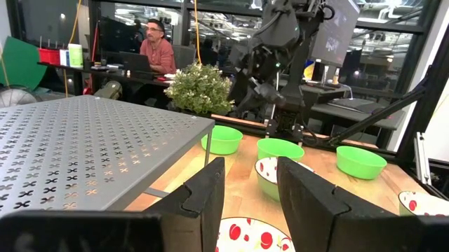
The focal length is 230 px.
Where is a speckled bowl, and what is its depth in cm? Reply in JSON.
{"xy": [265, 167], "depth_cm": 45.8}
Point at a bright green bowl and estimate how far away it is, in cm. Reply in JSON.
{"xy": [273, 147], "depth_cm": 60.1}
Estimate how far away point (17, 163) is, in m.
0.175
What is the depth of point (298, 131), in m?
0.731
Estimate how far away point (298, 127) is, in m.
0.744
